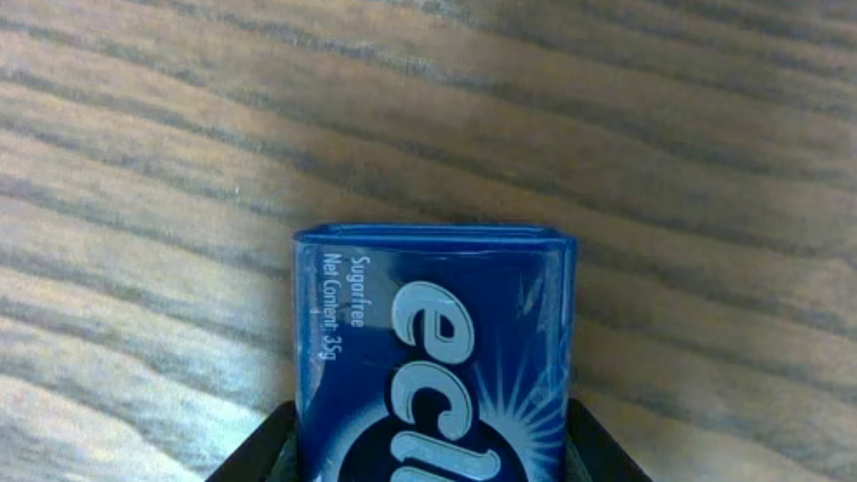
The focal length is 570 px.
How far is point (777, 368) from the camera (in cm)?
9.4
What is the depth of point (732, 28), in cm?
8.9
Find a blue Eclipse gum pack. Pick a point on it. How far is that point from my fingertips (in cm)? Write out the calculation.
Where the fingertips would meet: at (417, 432), depth ≈ 9.5 cm
Blue Eclipse gum pack: at (437, 301), depth ≈ 7.3 cm
Forward = object depth - fingertip depth = 7.3 - 9.5 = -2.2 cm
Right of the fingertips ≈ 0.3 cm
Down from the fingertips ≈ -2.5 cm
Total distance = sqrt(forward^2 + right^2 + down^2) = sqrt((-2.2)^2 + 0.3^2 + (-2.5)^2) = 3.3 cm
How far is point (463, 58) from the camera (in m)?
0.093
